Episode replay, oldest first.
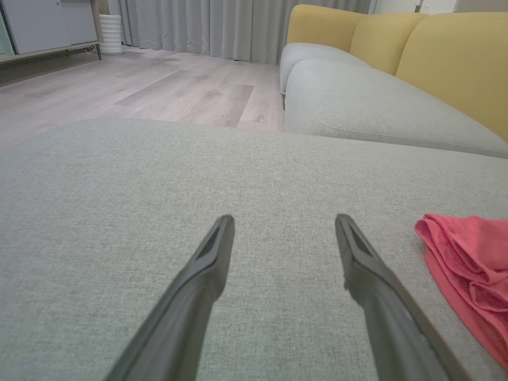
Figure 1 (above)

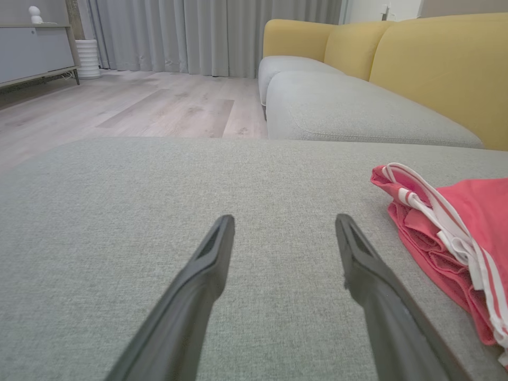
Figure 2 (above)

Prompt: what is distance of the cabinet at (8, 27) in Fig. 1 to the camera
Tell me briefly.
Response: The depth is 1638 mm.

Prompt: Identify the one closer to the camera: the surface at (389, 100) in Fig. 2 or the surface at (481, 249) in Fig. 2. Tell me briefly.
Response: It's the surface at (481, 249) in Fig. 2.

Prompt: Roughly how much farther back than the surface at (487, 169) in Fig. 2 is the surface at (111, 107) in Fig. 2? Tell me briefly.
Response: 1616 mm more distance.

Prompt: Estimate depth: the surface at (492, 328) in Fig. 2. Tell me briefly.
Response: About 134 mm.

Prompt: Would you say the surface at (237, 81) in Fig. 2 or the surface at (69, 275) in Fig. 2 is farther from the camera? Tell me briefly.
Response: The surface at (237, 81) in Fig. 2 is more distant.

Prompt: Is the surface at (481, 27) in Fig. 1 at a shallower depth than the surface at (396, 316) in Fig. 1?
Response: No

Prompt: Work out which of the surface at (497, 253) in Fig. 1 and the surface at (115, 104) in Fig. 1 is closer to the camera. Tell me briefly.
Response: The surface at (497, 253) in Fig. 1 is closest.

